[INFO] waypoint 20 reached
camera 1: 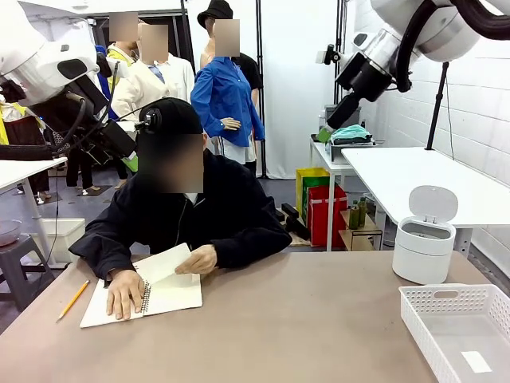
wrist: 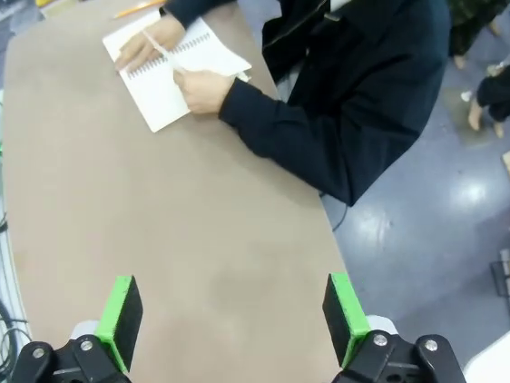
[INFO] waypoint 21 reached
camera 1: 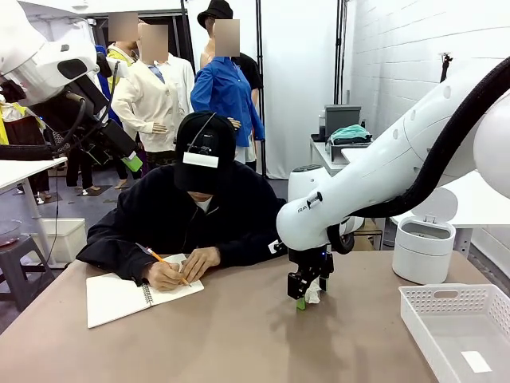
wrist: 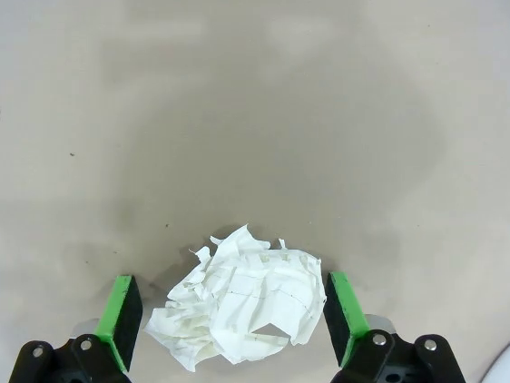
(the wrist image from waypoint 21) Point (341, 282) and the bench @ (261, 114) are 0.074 metres apart.
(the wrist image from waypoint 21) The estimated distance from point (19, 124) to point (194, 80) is 0.070 metres.
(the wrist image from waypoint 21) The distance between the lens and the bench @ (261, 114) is 0.109 metres.
